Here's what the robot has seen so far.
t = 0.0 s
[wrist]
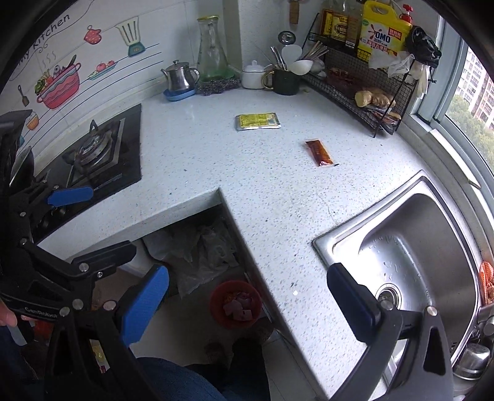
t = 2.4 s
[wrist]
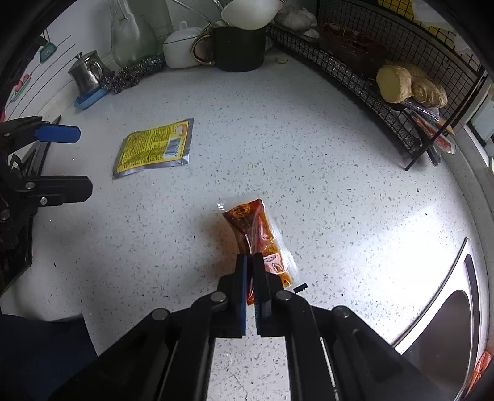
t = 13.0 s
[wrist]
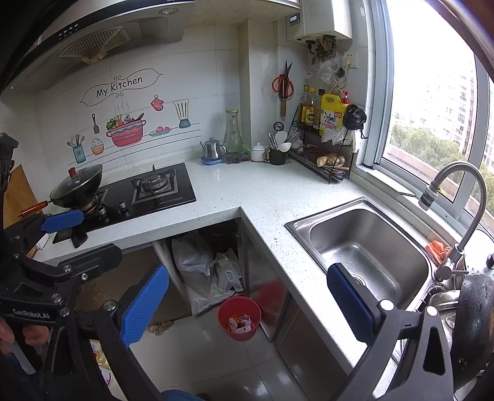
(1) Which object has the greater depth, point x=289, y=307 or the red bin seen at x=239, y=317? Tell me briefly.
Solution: The more distant is the red bin seen at x=239, y=317.
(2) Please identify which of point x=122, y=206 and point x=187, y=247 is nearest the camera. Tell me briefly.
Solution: The nearer one is point x=122, y=206.
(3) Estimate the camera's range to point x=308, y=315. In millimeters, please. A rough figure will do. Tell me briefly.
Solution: 346 millimetres, roughly.
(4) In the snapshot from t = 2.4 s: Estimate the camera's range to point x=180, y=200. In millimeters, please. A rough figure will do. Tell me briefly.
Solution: It's roughly 162 millimetres from the lens.
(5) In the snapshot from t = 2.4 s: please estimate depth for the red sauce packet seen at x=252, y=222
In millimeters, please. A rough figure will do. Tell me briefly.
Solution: Close to 134 millimetres.
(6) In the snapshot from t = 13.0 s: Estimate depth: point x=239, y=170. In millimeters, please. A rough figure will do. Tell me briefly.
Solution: The depth is 872 millimetres.
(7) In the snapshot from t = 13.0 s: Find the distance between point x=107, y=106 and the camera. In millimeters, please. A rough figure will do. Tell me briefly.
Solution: About 659 millimetres.
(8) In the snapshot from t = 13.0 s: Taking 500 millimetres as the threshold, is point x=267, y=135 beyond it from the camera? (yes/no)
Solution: yes
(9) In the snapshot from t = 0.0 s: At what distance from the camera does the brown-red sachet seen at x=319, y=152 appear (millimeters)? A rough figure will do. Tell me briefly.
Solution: It's about 339 millimetres away.
